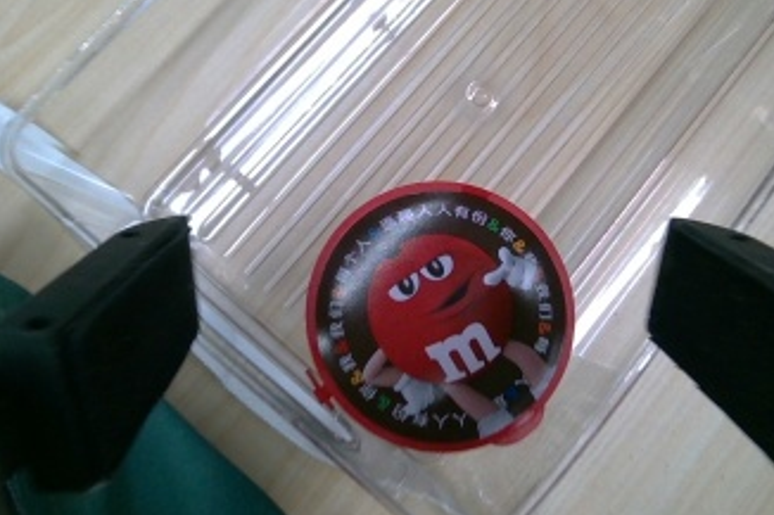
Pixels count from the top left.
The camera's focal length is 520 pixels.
viewer distance to the round red candy tin: 11 cm.
gripper opening for the round red candy tin: 6 cm.
